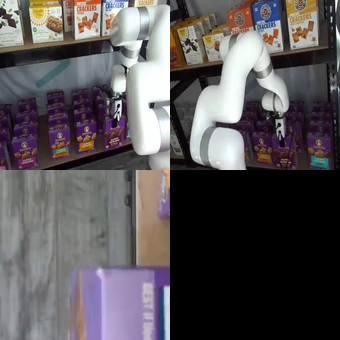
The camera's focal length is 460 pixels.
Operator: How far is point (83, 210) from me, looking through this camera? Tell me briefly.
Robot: 43.1cm or so.
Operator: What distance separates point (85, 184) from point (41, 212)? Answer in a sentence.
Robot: That's roughly 4.9cm.
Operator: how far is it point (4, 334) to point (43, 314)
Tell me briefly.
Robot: Best guess: 4.0cm.
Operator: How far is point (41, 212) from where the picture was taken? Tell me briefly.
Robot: Roughly 42.8cm from the viewpoint.
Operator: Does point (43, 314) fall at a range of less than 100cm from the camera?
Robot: Yes.
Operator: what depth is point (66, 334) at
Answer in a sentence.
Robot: That's 42.8cm.
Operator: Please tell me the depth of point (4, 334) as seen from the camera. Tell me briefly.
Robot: Around 42.3cm.
